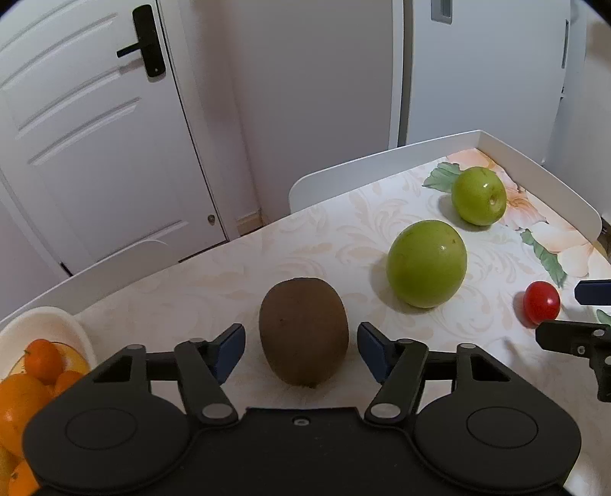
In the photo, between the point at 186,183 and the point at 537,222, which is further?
the point at 186,183

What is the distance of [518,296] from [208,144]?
1.069m

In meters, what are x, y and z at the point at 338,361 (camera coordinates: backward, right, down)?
(-0.143, 0.019, 0.051)

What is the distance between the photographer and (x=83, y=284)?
18.1cm

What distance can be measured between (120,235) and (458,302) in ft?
4.017

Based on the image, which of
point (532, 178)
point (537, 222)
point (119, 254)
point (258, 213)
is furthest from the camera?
point (258, 213)

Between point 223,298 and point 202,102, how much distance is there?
93.6 cm

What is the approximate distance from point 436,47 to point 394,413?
15.84 inches

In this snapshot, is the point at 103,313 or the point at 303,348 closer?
the point at 303,348

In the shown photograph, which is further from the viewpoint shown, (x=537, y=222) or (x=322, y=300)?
(x=537, y=222)

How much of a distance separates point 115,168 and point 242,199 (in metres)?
0.579

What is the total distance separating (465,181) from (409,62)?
186 millimetres

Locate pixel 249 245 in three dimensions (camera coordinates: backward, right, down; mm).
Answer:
(-227, -42, -15)

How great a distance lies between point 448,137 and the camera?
269mm

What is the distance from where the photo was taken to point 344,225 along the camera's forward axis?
23.5cm

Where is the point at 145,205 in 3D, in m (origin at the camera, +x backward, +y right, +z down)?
(-1.003, -0.631, -0.235)

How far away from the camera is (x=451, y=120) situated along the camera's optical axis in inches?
14.21

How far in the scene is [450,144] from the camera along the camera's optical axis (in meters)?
0.277

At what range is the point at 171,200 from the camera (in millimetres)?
1054

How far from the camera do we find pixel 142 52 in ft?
1.985

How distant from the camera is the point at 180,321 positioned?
185 millimetres

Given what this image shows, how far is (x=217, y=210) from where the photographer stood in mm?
1196

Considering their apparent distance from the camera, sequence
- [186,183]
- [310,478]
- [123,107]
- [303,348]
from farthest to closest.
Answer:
[186,183] → [123,107] → [303,348] → [310,478]
